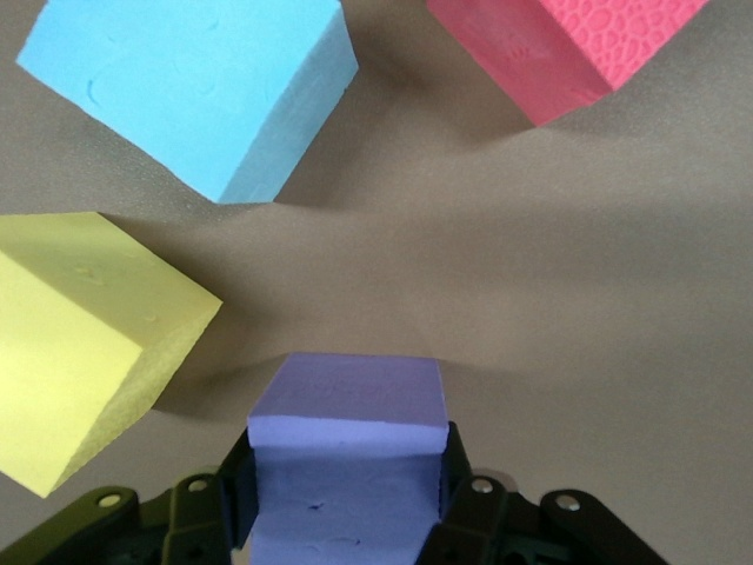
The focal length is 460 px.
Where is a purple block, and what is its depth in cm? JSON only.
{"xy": [348, 429], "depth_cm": 13.3}
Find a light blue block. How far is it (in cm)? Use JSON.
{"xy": [224, 87], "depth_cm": 11.3}
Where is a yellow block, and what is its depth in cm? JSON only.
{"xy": [100, 320], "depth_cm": 12.6}
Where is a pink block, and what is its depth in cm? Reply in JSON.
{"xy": [558, 55], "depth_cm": 11.8}
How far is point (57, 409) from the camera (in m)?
0.130
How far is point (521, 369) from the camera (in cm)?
18.6
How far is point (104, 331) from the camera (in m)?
0.126
